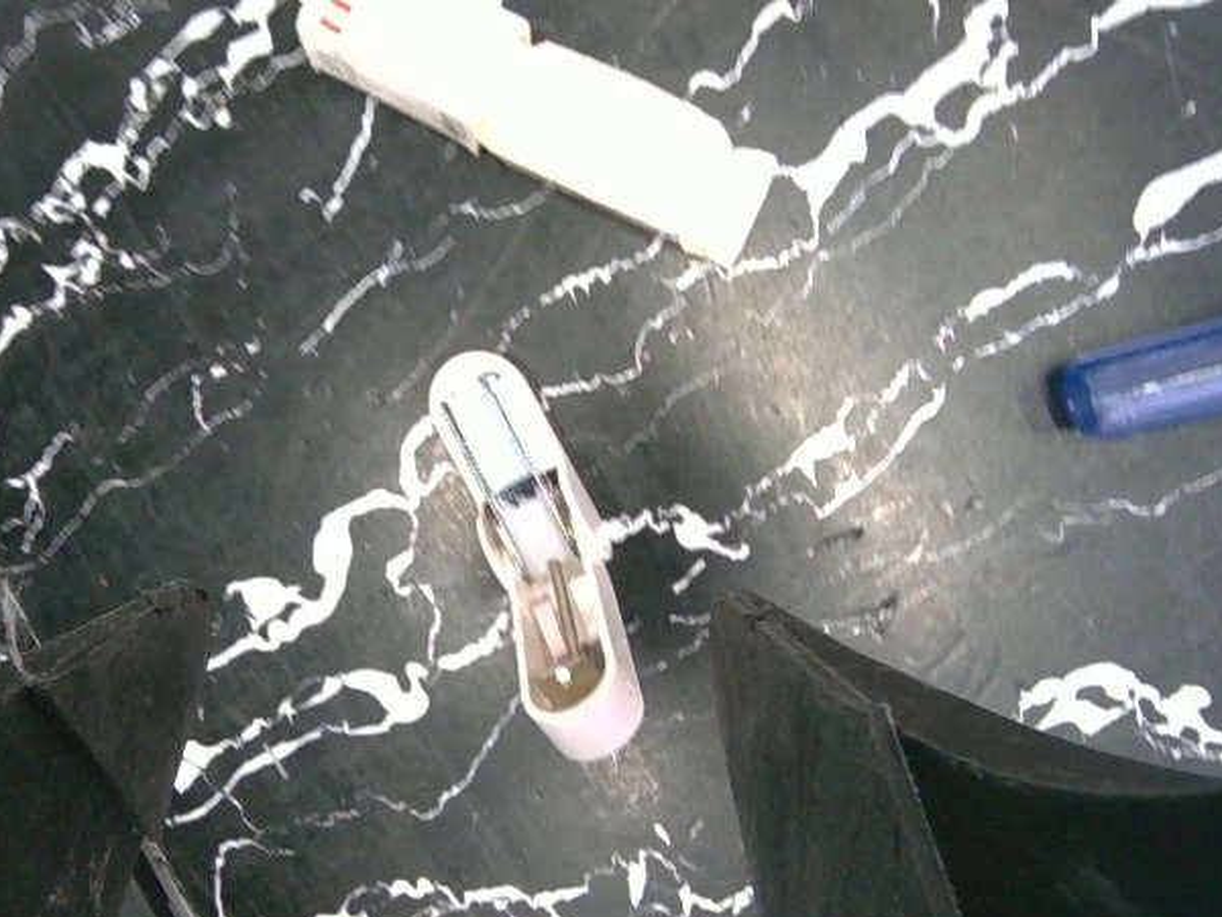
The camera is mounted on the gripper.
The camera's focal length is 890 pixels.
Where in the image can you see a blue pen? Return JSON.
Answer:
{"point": [1210, 365]}
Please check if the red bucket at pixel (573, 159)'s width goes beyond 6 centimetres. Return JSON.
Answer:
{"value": null}
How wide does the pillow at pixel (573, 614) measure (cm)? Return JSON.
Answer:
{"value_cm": null}
